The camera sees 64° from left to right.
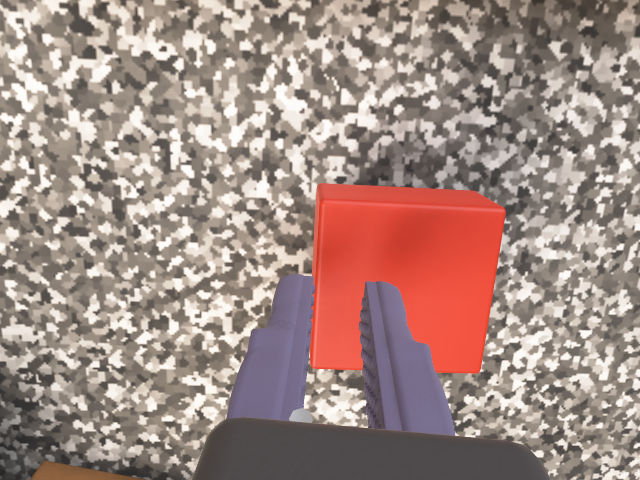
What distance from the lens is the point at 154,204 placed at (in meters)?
0.23

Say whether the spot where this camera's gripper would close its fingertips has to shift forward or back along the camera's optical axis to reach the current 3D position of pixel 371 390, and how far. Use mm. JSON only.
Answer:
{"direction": "back", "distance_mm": 45}

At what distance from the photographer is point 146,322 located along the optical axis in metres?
0.25

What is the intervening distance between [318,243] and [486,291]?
6.4 cm

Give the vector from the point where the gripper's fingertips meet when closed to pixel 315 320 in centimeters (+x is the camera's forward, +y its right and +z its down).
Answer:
(2.1, -0.7, 1.0)

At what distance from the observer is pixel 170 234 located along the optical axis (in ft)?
0.77

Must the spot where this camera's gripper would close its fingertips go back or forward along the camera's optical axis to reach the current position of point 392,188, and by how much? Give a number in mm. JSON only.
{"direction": "forward", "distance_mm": 37}

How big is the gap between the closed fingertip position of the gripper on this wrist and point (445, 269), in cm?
4.4

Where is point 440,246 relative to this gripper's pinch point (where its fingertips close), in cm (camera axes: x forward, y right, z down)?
(1.5, 3.7, -1.8)

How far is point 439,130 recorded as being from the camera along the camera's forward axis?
8.91 inches

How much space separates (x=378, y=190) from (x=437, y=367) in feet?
0.23

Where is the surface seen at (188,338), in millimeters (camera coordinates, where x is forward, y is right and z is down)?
(250, -64, 48)

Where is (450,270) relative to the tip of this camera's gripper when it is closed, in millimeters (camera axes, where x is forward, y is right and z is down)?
(18, 41, -9)

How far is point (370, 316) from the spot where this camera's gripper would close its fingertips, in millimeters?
28

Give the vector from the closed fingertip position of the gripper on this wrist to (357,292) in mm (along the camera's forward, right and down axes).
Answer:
(19, 8, -1)

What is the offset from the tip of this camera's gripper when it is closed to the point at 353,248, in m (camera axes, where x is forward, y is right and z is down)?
(0.014, 0.006, -0.017)

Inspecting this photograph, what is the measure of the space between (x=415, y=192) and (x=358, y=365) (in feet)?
0.23

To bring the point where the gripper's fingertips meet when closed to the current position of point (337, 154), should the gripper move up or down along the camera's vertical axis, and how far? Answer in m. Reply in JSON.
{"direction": "up", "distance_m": 0.058}

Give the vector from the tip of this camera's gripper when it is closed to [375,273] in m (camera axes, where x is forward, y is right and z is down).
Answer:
(0.017, 0.014, -0.008)

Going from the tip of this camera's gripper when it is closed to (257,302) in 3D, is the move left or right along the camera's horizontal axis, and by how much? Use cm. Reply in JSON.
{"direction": "left", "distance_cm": 3.6}
